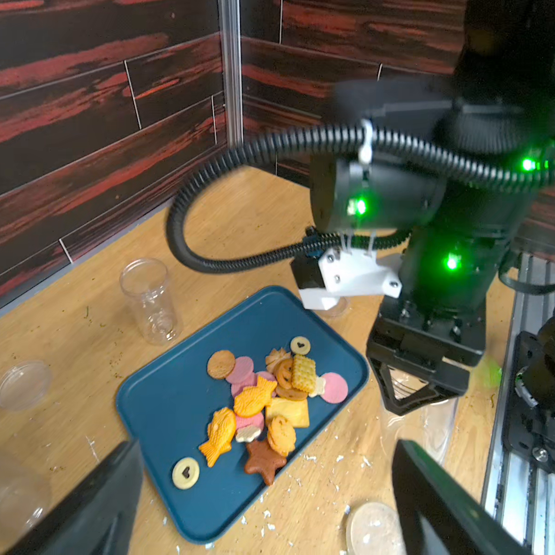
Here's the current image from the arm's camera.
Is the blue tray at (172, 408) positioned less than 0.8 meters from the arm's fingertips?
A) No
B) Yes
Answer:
B
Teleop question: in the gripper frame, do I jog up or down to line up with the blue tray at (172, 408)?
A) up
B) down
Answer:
B
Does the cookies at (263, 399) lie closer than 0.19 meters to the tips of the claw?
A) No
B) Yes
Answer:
A
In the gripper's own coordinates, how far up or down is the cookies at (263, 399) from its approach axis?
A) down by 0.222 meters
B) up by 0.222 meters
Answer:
A
